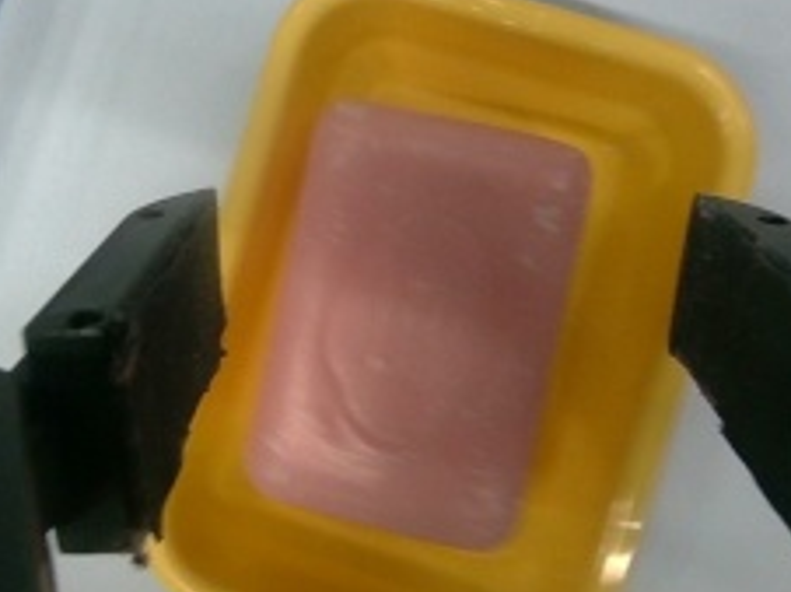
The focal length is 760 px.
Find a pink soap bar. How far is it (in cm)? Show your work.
Pixel: (439, 222)
Opposite edges: (373, 524), (460, 123)
Span in the image = √((460 - 373)² + (524 - 123)²) = 410 px
Physical span ≈ 7.4 cm
Distance = focal length · physical span / span in the image = 760 · 7.4 / 410 = 13.7 cm
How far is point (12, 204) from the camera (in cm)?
18.3
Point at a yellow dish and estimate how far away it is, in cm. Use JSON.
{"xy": [404, 36], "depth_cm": 15.3}
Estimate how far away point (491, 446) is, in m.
0.134
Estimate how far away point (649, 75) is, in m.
0.141
